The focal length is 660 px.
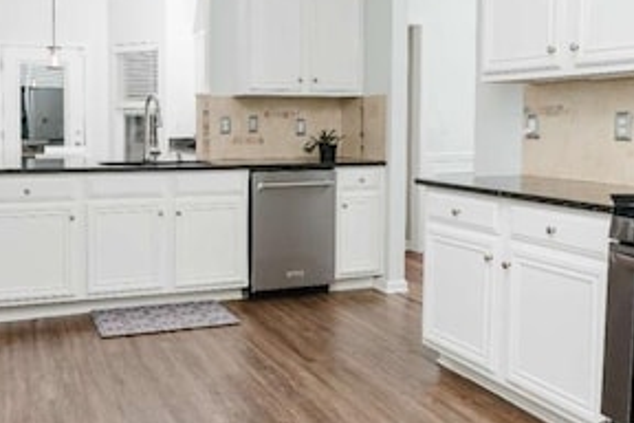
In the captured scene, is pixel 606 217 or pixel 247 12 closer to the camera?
pixel 606 217

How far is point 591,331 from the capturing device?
2.55m

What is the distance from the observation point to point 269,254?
451 centimetres

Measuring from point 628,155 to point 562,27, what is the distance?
0.63 meters

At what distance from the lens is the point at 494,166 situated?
3.70 metres

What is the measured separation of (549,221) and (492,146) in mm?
1110

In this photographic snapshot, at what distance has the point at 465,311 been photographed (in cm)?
316

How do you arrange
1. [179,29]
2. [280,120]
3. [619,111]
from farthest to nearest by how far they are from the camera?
[179,29], [280,120], [619,111]

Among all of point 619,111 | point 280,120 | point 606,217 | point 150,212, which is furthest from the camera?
point 280,120

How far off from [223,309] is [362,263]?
3.64 feet

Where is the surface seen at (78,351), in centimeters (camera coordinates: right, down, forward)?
(-128, 74, 344)

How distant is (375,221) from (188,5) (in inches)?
144

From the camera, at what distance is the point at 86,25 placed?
7090 mm

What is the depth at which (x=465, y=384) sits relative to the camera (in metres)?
3.26

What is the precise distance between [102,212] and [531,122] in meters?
2.50

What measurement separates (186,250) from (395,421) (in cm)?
193

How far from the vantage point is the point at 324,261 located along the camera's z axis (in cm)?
468

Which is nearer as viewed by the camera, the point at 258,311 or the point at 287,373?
the point at 287,373

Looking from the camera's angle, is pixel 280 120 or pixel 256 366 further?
pixel 280 120

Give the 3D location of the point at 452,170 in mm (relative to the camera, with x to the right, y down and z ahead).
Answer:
(1227, -404, 6396)

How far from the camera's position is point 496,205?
2.92 m

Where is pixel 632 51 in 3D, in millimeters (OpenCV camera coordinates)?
(1162, -609, 2611)

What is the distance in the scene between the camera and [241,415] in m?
2.82
